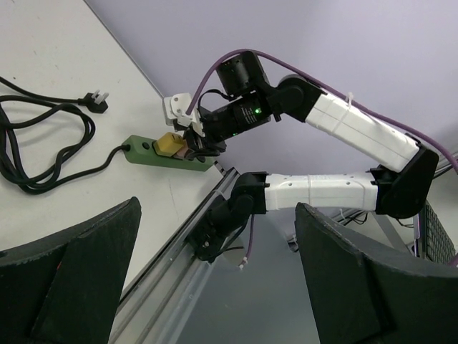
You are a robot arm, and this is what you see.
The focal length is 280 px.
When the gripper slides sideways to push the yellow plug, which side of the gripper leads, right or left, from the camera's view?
left
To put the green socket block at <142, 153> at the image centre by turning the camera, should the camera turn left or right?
left
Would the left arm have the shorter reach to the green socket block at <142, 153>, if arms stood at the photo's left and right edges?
yes
